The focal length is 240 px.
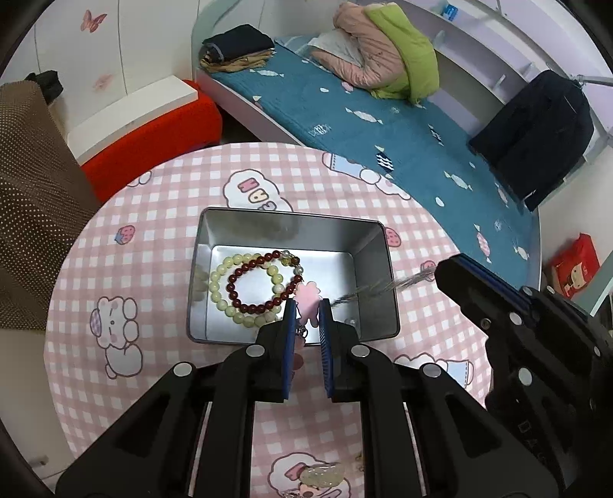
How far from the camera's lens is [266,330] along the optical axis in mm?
96

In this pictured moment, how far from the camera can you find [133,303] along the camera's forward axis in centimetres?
17.2

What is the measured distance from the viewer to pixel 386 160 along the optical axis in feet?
2.542

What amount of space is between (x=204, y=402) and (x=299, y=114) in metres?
0.893

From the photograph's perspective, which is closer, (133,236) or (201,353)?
(201,353)

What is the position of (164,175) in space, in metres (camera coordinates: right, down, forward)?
(-0.169, -0.084, 0.233)

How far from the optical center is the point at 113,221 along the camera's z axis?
0.640ft

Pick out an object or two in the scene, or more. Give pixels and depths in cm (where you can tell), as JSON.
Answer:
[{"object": "pale yellow bead bracelet", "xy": [216, 279]}, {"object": "red stool", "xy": [153, 134], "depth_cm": 72.7}, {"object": "brown dotted chair", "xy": [34, 191]}, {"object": "pink flower charm", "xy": [308, 297], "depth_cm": 12.1}, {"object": "silver metal tin", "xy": [377, 268], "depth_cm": 19.1}, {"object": "pink checked tablecloth", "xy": [153, 238], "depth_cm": 20.3}]

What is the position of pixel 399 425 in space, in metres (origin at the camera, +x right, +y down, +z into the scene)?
(0.024, 0.046, 0.044)

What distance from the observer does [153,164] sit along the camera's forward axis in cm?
83.8

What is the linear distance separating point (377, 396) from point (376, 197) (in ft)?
0.881

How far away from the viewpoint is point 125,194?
21.1 cm

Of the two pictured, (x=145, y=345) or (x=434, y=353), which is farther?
(x=434, y=353)

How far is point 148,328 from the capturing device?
0.551ft

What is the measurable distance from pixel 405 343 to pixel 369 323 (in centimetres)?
6.3

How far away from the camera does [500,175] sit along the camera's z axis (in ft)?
3.326

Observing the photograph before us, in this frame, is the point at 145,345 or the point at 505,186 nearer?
the point at 145,345

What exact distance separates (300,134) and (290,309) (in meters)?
0.751
